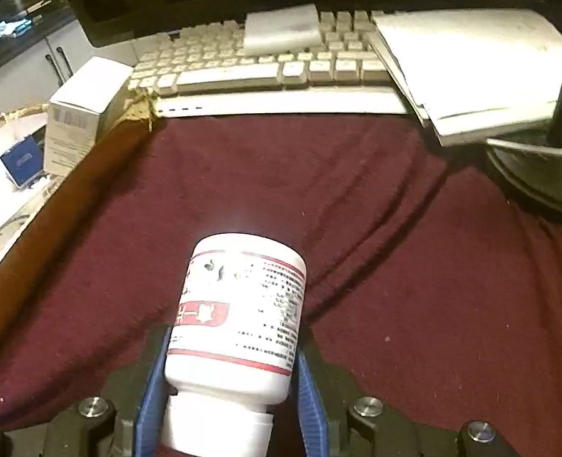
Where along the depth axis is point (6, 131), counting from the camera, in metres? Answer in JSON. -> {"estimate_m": 0.38}
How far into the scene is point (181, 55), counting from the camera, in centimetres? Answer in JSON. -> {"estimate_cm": 39}
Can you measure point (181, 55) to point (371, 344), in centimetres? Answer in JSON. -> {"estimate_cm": 36}
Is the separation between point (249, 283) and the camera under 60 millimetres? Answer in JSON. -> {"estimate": false}
